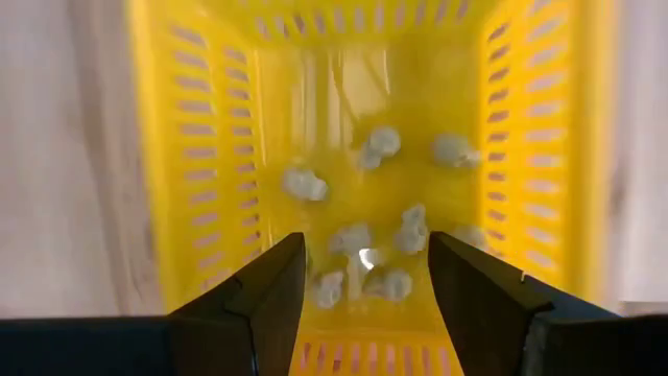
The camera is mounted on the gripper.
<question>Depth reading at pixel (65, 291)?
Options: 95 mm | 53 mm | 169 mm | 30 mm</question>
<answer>169 mm</answer>
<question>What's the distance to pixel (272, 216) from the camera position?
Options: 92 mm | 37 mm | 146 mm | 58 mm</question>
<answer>146 mm</answer>
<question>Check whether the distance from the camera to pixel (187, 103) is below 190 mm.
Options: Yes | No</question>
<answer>Yes</answer>
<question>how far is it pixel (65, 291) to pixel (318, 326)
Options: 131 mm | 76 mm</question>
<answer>131 mm</answer>
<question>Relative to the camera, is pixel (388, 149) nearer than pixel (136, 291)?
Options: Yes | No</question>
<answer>Yes</answer>
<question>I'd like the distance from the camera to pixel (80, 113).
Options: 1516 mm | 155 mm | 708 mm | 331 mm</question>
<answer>155 mm</answer>
